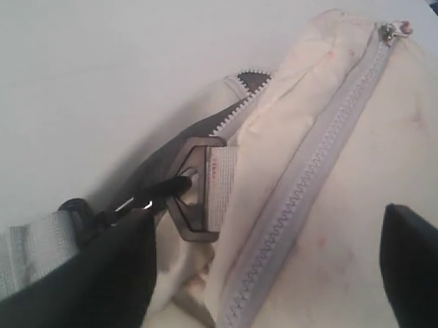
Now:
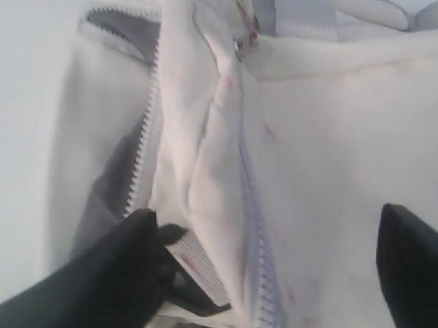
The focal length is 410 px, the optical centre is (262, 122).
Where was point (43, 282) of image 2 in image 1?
on the gripper
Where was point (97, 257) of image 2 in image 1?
on the gripper
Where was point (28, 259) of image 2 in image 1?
out of view
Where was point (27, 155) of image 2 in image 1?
out of view
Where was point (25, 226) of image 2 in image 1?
out of view
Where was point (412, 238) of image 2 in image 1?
on the gripper
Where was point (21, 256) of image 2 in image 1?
out of view
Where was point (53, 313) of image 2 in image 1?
on the gripper
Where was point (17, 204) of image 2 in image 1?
out of view
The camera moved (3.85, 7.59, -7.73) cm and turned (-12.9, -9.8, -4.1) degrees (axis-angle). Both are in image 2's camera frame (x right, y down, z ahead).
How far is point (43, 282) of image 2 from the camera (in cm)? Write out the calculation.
Match in image 1: it moves with the camera, so can't triangulate
Estimated depth ≈ 7.8 cm
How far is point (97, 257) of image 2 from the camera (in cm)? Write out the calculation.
Match in image 1: it moves with the camera, so can't triangulate
Estimated depth ≈ 8.7 cm
